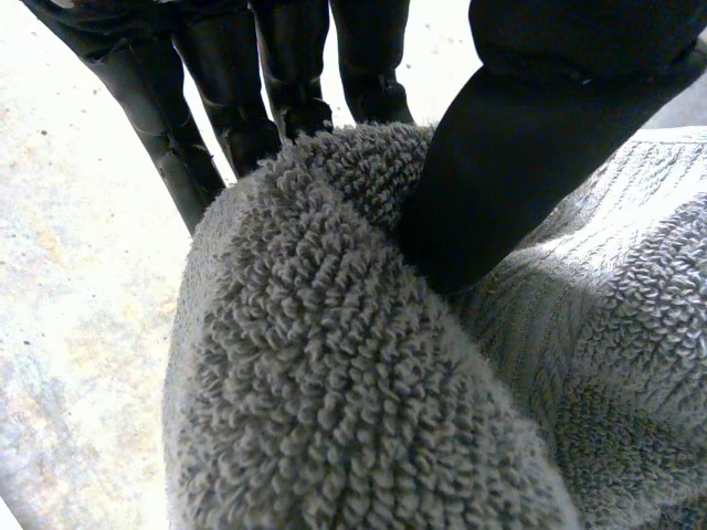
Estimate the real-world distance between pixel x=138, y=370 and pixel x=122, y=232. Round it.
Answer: approximately 22 centimeters
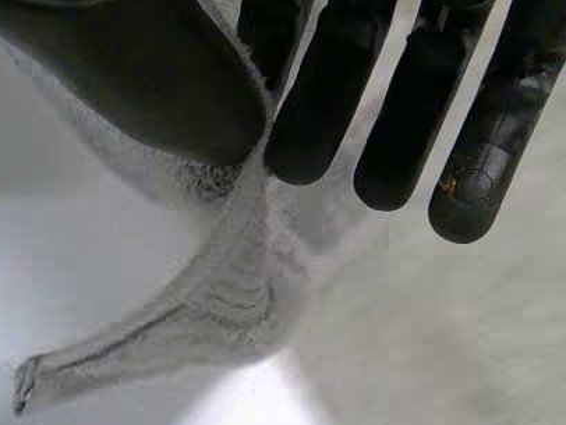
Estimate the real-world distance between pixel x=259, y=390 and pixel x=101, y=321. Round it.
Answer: approximately 18 centimeters
